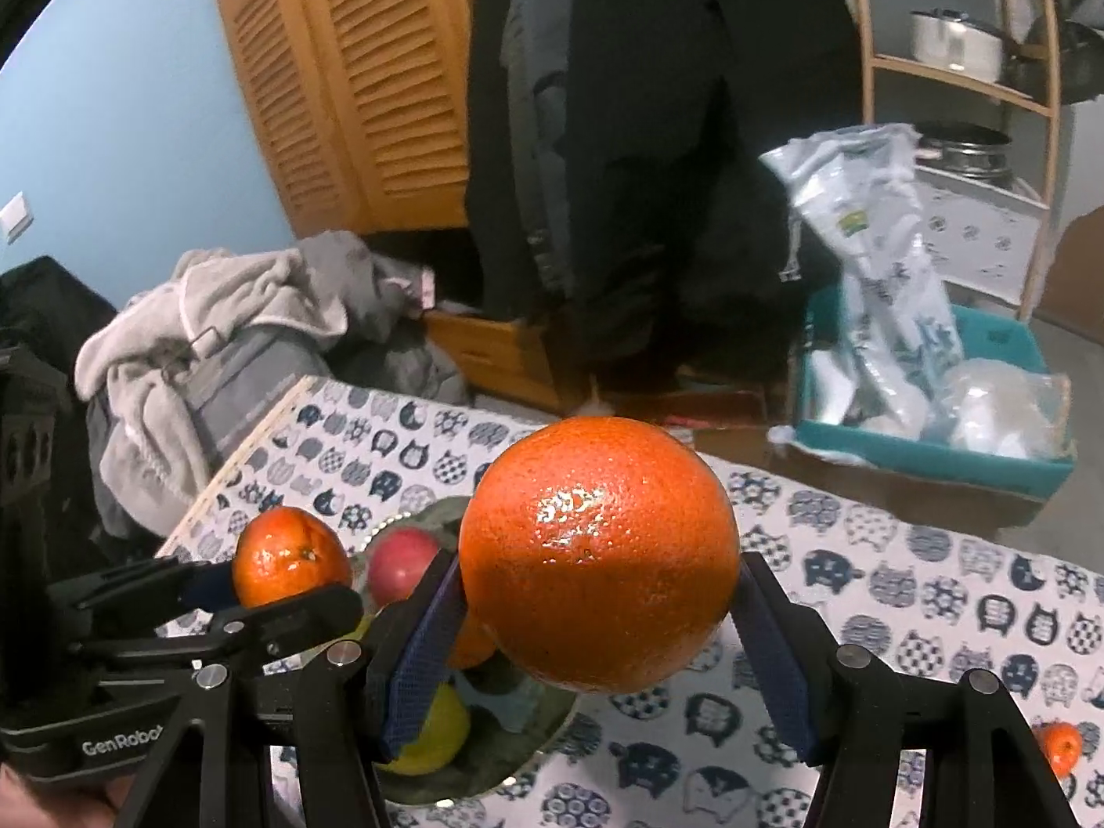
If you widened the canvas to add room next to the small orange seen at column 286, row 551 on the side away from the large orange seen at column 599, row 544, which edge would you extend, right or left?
Left.
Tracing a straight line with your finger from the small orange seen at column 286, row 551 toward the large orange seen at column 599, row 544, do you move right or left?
Right.
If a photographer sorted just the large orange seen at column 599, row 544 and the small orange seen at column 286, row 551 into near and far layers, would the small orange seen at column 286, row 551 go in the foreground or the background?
The background.
